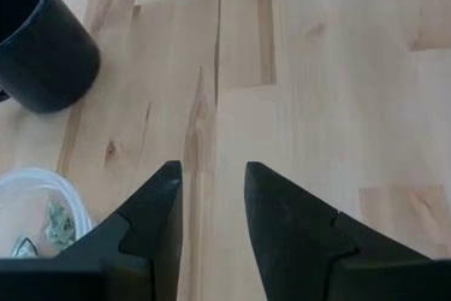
**What direction, left or right, puts the gripper in line with the mug at (21, 35)?
A) left B) right**
A)

**At what distance from the camera does the mug at (21, 35) appear?
A) 17.2 centimeters B) 27.2 centimeters**
B)

**The mug at (21, 35): does the gripper go up or down in its camera picture to point straight at it?
A) down B) up**
B)

